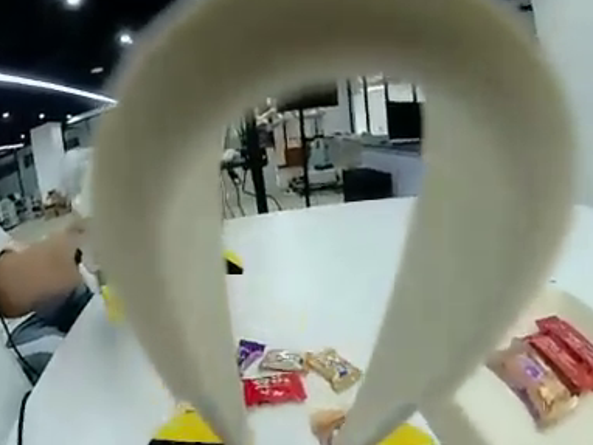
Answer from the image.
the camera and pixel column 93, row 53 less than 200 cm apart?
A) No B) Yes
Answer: A)
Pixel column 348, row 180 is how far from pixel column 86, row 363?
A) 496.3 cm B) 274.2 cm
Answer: B)
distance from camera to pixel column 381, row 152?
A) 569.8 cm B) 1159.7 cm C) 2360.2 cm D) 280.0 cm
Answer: D)
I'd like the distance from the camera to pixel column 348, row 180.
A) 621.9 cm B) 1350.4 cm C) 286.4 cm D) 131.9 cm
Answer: C)
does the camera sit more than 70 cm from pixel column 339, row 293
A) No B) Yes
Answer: A)
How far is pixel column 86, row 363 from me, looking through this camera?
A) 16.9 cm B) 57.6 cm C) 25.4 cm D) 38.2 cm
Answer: C)
